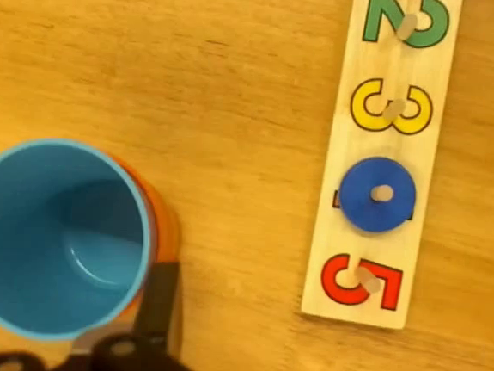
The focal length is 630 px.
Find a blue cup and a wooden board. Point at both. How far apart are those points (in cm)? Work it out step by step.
Blue cup: pixel (51, 233), depth ≈ 32.6 cm
Wooden board: pixel (395, 68), depth ≈ 32.3 cm
Gap in the image plane ≈ 19.6 cm
Depth gap = 32.6 − 32.3 = 0.3 cm
Distance = √(gap in the image plane² + depth gap²) = √(19.6² + 0.3²) = 19.6 cm
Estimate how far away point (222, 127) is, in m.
0.34
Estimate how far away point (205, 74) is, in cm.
34.1
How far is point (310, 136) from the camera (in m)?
0.34
